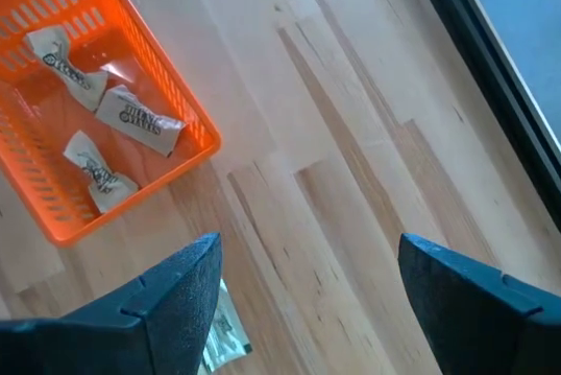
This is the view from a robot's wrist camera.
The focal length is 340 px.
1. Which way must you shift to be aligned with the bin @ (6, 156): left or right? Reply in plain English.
Aligning the TCP with the bin @ (6, 156) requires a shift to the left.
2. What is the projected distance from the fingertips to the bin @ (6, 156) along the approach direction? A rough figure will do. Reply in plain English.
Counting only the direction the gripper points, the bin @ (6, 156) is ahead of the jaw tips by 9 centimeters.
